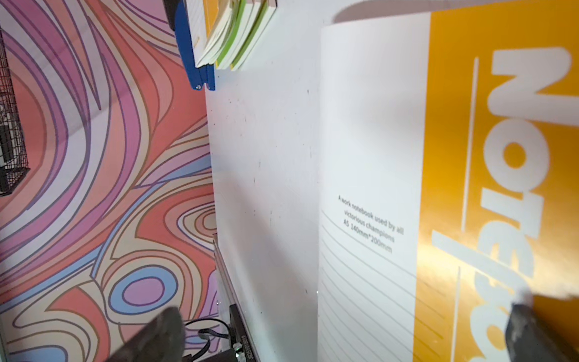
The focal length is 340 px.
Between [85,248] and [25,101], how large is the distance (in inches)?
10.27

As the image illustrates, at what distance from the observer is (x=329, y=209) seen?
205 millimetres

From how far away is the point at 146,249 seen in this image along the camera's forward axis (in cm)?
75.6

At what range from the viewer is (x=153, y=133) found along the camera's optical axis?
2.286ft

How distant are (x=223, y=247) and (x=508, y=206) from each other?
0.609 m

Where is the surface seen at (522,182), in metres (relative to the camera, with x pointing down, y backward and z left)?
(0.001, -0.085, -0.065)

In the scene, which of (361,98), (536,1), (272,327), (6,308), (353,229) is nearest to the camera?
(536,1)

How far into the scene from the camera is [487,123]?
9.1 centimetres

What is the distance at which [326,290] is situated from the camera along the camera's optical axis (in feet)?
0.744

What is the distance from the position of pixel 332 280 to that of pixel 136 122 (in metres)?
0.582

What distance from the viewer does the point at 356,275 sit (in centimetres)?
18.4

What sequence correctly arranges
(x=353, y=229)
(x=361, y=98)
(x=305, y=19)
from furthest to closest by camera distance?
(x=305, y=19)
(x=353, y=229)
(x=361, y=98)

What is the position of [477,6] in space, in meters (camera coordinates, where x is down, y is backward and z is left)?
(-0.048, -0.087, -0.056)

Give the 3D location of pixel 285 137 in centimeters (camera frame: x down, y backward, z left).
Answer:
(-3.2, -26.6, 0.2)

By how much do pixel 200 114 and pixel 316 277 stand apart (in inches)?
21.35

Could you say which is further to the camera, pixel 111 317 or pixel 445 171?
pixel 111 317

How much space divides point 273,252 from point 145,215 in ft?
1.552

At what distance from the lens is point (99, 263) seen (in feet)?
2.409

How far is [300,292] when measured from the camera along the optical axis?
0.280 metres

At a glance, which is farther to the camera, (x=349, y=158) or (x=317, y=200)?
(x=317, y=200)

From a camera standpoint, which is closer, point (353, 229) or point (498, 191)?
point (498, 191)

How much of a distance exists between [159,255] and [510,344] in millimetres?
754

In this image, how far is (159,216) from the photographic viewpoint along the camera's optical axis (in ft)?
2.451
